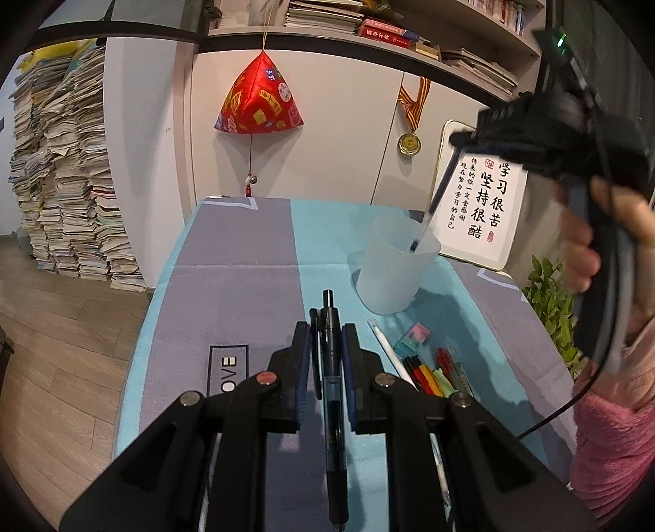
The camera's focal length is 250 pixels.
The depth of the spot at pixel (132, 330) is 70.0 cm.
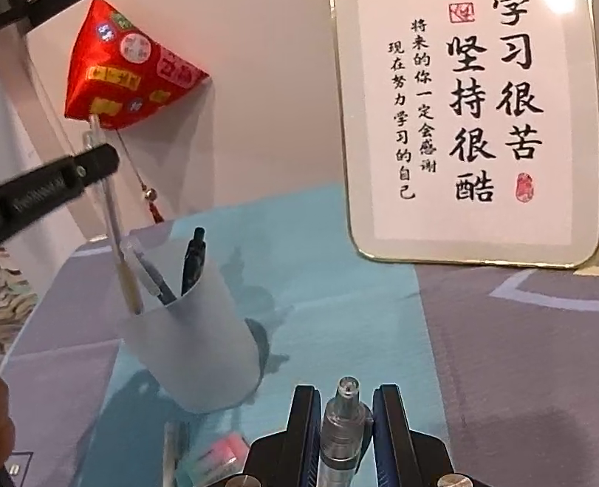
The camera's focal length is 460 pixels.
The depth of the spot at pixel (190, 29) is 58.5 cm.
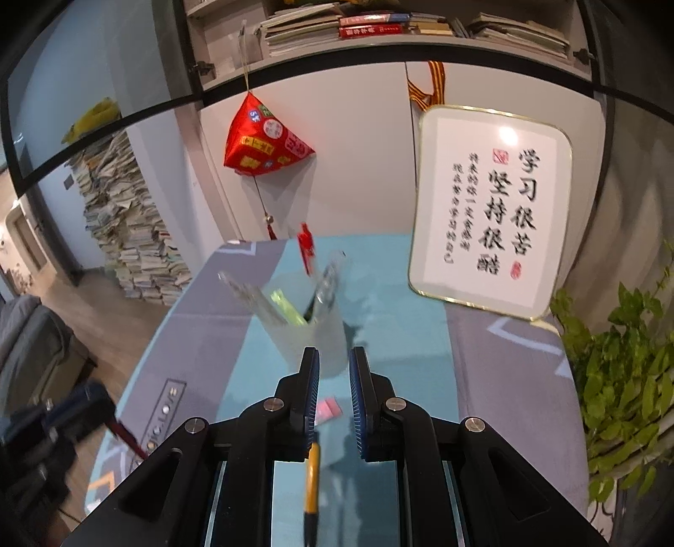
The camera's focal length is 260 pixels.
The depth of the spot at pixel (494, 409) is 19.7 cm.
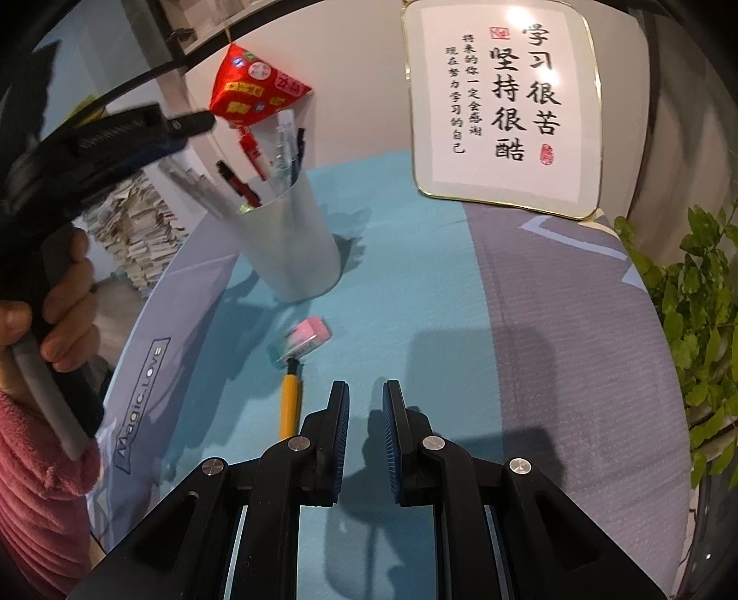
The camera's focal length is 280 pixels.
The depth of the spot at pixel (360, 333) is 20.2 cm.
